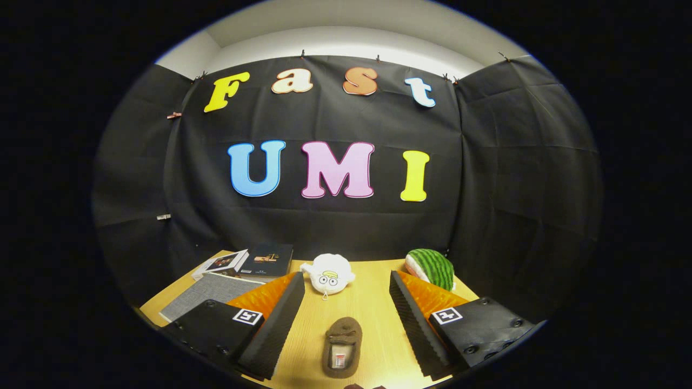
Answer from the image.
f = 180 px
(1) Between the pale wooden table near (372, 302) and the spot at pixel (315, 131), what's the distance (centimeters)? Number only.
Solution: 90
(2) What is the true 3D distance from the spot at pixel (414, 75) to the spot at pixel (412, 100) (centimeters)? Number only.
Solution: 29
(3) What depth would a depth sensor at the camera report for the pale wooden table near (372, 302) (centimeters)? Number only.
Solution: 49
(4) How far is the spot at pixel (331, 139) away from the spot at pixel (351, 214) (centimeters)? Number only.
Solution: 46
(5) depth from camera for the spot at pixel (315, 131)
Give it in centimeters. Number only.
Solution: 84
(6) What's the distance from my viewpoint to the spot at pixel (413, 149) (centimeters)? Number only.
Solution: 94
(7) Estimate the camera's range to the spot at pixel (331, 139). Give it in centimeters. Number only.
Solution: 86
